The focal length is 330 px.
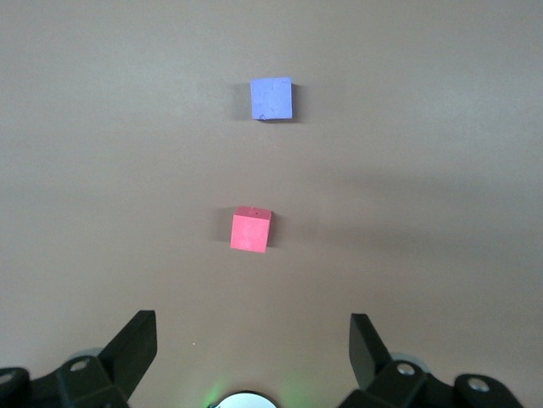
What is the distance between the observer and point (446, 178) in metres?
0.571

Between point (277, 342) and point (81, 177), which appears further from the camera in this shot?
point (277, 342)

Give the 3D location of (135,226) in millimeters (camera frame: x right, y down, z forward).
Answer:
(-262, 36, 618)

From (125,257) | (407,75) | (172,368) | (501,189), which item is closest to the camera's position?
(407,75)

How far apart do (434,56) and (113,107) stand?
21.42 inches

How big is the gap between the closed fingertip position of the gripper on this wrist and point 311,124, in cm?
45.0

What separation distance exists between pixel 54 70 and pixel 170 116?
0.688 ft

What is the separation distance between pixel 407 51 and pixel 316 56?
0.147 metres

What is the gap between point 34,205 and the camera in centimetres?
61.6

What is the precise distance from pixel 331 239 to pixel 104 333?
50.5 cm

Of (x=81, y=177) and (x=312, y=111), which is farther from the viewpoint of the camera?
(x=81, y=177)

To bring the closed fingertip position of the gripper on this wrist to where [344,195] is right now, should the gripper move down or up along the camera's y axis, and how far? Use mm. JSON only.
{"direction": "up", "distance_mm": 83}

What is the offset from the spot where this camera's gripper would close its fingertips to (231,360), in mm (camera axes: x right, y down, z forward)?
(-79, 255, 515)

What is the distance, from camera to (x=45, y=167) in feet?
1.961

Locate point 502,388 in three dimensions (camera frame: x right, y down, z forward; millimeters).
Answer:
(68, 53, 97)

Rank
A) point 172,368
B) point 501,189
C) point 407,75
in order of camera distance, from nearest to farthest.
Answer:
point 407,75 < point 501,189 < point 172,368

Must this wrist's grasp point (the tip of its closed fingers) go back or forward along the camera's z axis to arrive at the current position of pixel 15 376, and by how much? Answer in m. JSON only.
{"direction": "back", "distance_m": 0.067}

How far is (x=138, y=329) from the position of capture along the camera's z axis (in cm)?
13.0

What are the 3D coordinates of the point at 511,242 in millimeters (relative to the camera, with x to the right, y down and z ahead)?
(431, 64, 592)

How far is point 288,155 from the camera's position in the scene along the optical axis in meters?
0.574

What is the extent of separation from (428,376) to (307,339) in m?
0.593

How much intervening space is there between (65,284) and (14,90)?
36.9 cm

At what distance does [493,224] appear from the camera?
1.923ft

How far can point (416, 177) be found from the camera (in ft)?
1.879

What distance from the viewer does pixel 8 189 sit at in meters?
0.611

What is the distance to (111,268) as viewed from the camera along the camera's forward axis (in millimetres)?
641
